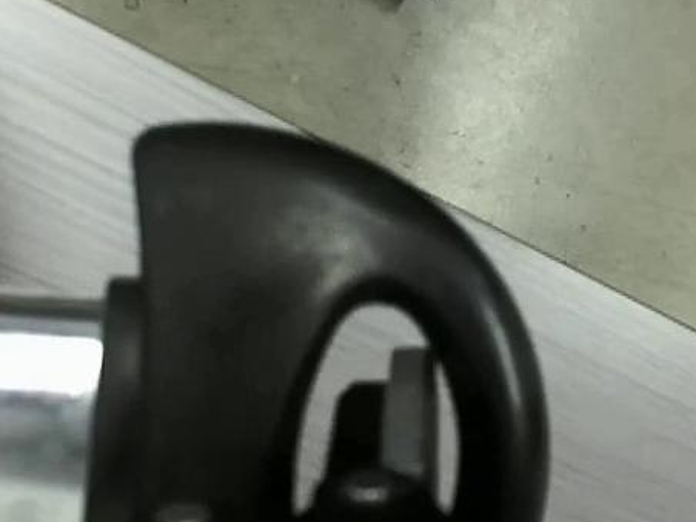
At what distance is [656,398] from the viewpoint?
0.265m

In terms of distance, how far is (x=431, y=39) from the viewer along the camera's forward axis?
1231 mm

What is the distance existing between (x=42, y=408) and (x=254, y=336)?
28 millimetres

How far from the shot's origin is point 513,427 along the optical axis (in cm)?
14.2

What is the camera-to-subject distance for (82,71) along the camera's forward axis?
234 mm

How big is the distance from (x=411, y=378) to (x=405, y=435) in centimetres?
1.3

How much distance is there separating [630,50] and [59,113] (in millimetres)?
1135

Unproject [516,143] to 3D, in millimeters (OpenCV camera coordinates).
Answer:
(191, -132, 1265)

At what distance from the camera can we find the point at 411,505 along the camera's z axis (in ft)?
0.390

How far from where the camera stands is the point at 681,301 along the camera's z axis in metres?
1.335

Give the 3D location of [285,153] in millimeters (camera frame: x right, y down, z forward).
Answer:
(-8, -15, 154)

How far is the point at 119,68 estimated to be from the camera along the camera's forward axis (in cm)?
23.6

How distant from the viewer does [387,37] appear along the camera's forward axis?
48.03 inches

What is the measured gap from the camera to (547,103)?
1.267 meters

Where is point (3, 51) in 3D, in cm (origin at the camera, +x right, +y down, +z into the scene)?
(-6.7, -4.1, 23.0)

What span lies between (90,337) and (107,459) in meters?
0.017

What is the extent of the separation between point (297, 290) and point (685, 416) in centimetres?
14.8

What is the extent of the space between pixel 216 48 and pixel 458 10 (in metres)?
0.264
